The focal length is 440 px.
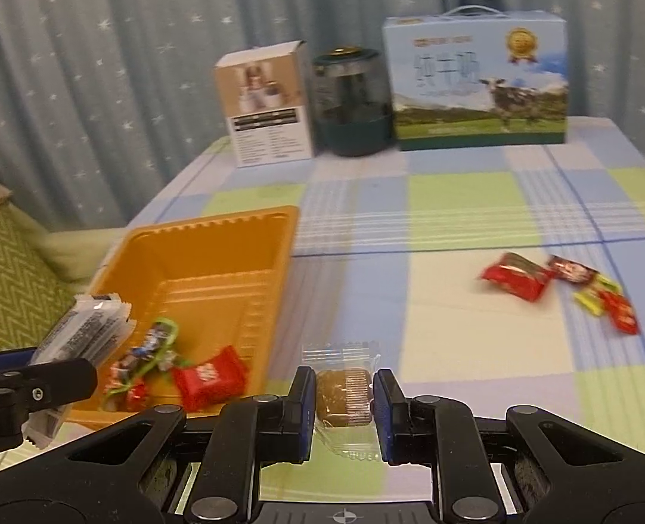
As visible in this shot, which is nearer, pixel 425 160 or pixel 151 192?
pixel 425 160

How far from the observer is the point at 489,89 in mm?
605

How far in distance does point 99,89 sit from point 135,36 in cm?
18.6

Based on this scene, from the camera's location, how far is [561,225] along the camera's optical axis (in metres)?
0.47

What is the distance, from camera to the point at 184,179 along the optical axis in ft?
2.53

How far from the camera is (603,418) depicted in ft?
0.90

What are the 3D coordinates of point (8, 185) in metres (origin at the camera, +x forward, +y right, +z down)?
(1.180, -1.030, -0.256)

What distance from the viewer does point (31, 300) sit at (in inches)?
39.71

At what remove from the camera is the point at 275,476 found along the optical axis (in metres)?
0.30

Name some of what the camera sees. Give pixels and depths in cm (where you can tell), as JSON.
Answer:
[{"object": "tray", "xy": [226, 242], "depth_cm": 49.6}, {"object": "clear-wrapped brown biscuit", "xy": [343, 394]}, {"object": "red packet", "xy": [211, 377], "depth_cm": 35.5}]

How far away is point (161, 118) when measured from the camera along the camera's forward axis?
1000 mm

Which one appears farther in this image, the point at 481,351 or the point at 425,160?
the point at 425,160

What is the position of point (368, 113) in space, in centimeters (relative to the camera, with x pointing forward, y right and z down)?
(66.8, 7.0, -23.2)

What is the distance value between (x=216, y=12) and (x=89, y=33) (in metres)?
0.33

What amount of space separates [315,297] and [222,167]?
1.386 ft

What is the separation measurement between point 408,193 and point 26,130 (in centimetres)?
119.3

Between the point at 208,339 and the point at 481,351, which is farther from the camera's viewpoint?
the point at 208,339

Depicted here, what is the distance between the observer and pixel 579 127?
67.6 cm
